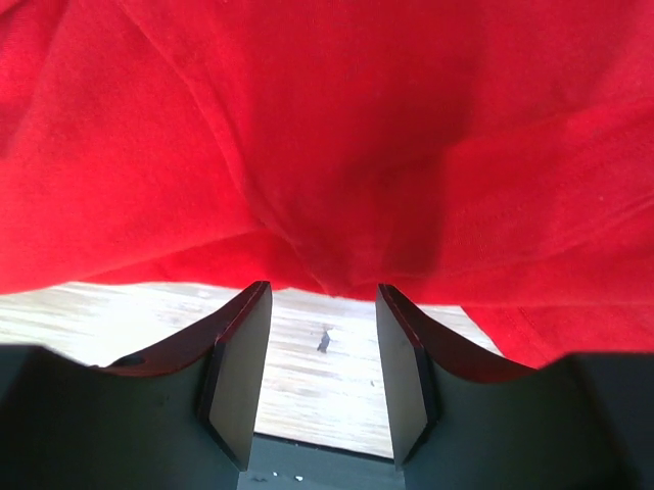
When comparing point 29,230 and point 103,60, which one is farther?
point 29,230

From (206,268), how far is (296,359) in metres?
0.07

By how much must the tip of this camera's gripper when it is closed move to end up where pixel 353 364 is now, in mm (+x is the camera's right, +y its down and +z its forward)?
(16, 45, 59)

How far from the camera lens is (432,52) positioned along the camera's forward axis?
11.5 centimetres

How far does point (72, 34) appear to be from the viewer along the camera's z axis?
4.83 inches

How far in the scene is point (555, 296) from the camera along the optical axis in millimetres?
147

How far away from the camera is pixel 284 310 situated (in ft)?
0.65

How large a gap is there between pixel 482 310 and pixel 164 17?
160 mm

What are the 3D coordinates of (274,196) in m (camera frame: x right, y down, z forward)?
(-0.019, -0.017, 0.141)

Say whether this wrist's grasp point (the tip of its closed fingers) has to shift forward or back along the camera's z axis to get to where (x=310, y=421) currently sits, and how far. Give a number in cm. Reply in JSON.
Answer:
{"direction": "forward", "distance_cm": 8.9}

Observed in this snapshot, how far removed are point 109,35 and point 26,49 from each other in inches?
1.39

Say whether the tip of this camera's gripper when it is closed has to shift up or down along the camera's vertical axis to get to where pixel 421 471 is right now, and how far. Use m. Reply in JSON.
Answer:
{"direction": "down", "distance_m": 0.028}

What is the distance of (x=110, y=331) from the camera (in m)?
0.23

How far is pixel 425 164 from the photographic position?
0.13m

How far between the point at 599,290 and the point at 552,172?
0.05 metres

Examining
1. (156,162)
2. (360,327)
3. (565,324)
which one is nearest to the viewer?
(156,162)

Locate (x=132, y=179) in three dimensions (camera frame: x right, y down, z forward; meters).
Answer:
(-0.071, -0.024, 0.144)

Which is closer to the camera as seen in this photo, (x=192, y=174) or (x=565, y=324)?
(x=192, y=174)

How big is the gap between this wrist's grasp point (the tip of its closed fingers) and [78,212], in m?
0.10

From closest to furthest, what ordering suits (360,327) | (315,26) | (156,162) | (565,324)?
(315,26), (156,162), (565,324), (360,327)

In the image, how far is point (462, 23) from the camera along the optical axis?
0.11 metres

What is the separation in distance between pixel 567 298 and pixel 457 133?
0.248 feet

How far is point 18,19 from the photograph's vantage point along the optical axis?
0.427 ft

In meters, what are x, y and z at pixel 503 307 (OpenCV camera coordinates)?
(0.074, 0.027, 0.169)

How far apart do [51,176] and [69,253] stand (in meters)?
0.03

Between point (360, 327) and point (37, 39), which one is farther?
point (360, 327)

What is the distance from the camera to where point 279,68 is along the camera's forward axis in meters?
0.12
